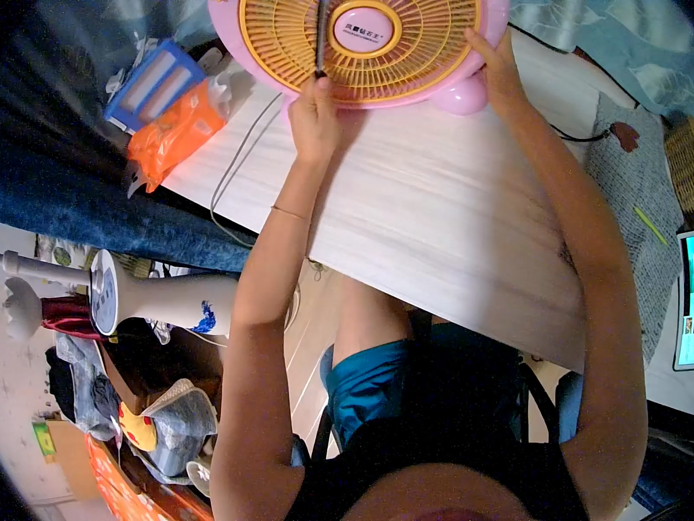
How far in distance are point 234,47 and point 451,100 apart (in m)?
0.300

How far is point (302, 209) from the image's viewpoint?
1.012 feet

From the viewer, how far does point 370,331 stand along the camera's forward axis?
0.544 metres

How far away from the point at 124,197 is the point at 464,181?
731 millimetres

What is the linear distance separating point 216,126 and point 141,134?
0.208m

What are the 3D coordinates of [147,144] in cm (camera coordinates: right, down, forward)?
(-43.0, -24.5, 40.8)

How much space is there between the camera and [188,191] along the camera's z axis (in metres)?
0.482

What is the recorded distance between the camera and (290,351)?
1.215m

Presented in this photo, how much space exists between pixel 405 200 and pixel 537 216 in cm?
17.2

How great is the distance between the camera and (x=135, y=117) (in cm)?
40.9

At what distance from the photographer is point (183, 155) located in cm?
43.5

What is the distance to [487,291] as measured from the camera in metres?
0.273

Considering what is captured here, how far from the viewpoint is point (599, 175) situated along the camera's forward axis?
0.231 metres

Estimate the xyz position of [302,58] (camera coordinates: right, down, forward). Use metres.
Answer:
(-0.055, -0.237, 0.244)

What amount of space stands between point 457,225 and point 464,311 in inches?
3.96

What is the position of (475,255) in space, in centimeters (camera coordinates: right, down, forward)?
(14.8, -0.6, 28.4)

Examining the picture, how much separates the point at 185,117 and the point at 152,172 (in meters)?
0.139

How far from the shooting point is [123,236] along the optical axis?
512 mm
